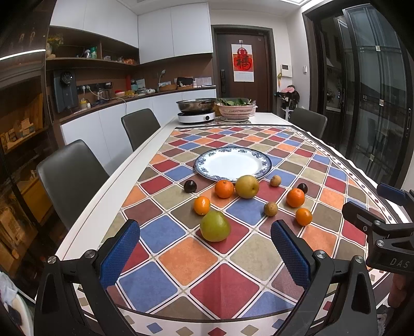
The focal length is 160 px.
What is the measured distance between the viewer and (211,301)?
154 millimetres

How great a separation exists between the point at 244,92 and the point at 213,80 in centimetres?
57.3

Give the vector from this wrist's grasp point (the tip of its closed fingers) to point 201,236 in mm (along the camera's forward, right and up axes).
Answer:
(120, -6, -65)

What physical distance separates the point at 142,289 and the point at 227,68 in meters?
2.687

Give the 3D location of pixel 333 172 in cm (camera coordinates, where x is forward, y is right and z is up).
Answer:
(37.7, 39.9, 1.0)

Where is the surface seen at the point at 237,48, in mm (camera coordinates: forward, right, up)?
(1874, 514, 2003)

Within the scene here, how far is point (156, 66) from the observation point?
6.205 feet

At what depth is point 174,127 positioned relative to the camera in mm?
930

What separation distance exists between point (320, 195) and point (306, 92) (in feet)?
6.834

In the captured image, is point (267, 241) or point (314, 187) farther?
point (314, 187)

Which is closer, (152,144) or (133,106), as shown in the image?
(152,144)

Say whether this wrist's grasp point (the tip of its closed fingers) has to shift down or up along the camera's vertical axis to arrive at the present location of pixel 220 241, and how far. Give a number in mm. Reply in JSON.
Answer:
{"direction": "down", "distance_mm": 64}

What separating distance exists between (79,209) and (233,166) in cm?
72.2

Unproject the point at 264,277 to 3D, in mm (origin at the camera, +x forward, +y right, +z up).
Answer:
(175, 80, -138)

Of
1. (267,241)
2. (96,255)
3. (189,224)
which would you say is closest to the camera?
(96,255)

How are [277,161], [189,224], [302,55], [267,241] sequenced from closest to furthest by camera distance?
[267,241], [189,224], [277,161], [302,55]

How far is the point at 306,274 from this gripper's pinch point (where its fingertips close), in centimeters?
9.2

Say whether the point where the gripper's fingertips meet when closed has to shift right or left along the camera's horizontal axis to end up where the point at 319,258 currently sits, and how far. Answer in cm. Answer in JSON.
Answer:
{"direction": "right", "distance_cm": 5.8}

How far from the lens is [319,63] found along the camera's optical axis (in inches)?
48.12

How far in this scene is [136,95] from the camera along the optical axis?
175.3 cm

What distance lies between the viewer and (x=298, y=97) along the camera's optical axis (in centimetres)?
181.1

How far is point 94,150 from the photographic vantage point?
919mm

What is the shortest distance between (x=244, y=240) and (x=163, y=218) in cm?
15.5

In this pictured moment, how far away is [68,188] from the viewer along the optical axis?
0.550m

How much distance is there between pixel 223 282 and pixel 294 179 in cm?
31.1

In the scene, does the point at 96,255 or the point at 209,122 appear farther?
the point at 209,122

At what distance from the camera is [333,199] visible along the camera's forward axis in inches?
11.04
